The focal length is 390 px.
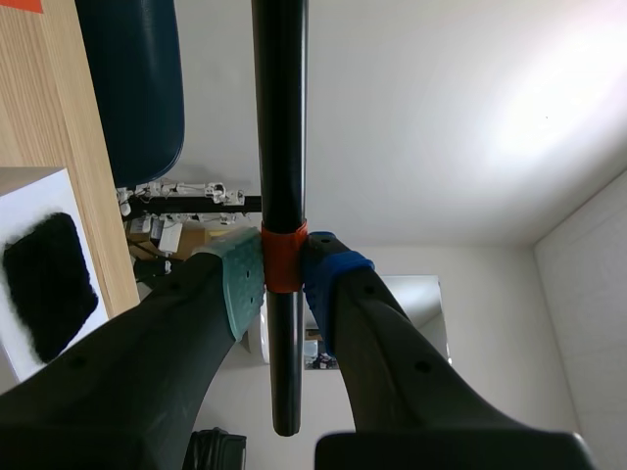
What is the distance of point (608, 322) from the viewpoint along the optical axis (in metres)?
2.195

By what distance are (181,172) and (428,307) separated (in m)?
1.798

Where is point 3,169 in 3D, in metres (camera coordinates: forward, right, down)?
(0.302, -0.253, -0.050)

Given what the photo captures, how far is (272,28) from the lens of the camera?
0.083m

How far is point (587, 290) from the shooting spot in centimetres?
233.9

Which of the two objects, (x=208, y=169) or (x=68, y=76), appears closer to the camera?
(x=68, y=76)

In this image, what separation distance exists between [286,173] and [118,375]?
5.9 cm

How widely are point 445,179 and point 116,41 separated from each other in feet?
5.980

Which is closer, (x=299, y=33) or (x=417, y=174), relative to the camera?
(x=299, y=33)

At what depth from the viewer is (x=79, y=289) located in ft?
0.996

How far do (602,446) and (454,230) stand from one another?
60.80 inches

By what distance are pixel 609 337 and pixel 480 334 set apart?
0.717 m

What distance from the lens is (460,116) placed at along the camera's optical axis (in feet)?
5.416

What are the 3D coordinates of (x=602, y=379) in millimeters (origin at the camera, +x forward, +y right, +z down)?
(2252, 1682, 874)

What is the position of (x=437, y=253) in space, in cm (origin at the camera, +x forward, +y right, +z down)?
(274.2, 84.1, 14.4)

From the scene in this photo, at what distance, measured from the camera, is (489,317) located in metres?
2.629

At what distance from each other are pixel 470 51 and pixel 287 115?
1.529 metres

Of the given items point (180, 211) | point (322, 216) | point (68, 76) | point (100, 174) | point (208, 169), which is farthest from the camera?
point (322, 216)

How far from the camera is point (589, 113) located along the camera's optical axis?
1.657 meters

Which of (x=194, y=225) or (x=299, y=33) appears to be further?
(x=194, y=225)

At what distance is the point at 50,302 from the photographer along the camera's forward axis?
0.276 m

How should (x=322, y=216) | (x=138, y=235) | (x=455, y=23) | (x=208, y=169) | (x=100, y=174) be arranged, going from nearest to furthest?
(x=100, y=174), (x=455, y=23), (x=208, y=169), (x=322, y=216), (x=138, y=235)

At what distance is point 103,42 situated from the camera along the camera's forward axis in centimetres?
48.4
